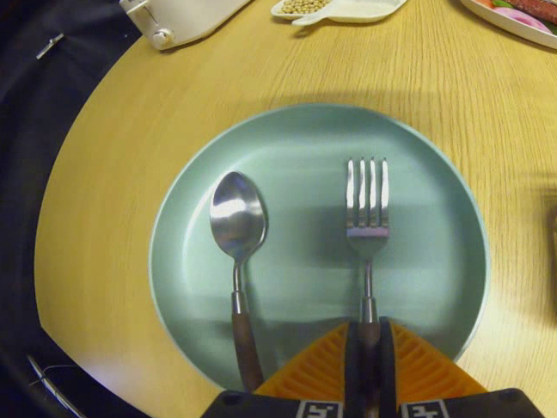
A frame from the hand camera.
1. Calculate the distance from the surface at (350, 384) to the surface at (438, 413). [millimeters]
The distance is about 37 mm.
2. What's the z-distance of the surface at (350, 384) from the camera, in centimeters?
That's 8.0 cm.
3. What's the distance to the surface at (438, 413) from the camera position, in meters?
I'd say 0.048 m.
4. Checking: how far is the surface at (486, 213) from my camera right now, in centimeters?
I'd estimate 13.5 cm.
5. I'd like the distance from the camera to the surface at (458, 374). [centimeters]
The camera is 7.1 cm from the surface at (458, 374).
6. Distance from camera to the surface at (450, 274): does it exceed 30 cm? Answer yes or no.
no
